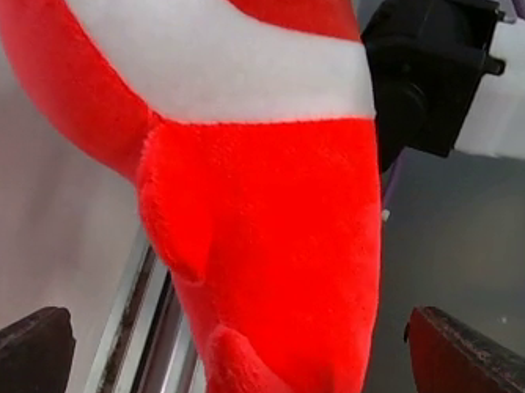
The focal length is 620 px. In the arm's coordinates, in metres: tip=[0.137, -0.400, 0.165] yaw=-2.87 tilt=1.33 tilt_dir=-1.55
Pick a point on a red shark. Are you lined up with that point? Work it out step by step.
Red shark: at (176, 24)
Where the gripper would land if lowered straight down: (239, 316)
Gap right in the image ≈ -0.026 m
Gap up in the image ≈ 0.066 m
Image right, in the arm's axes = (cos(yaw), sin(yaw)) = (cos(-2.87), sin(-2.87)) = (-0.963, -0.268)
Image up, in the arm's axes = (-sin(yaw), cos(yaw)) = (0.268, -0.963)
Move = gap right × image right + gap up × image up = -0.026 × (-0.963, -0.268) + 0.066 × (0.268, -0.963) = (0.043, -0.057) m
Target = tip + move = (0.137, -0.400) + (0.043, -0.057) = (0.180, -0.457) m
Length of the move = √(0.043² + (-0.057)²) = 0.071 m
Lined up (within 0.02 m)? 0.071 ≥ 0.02, so no
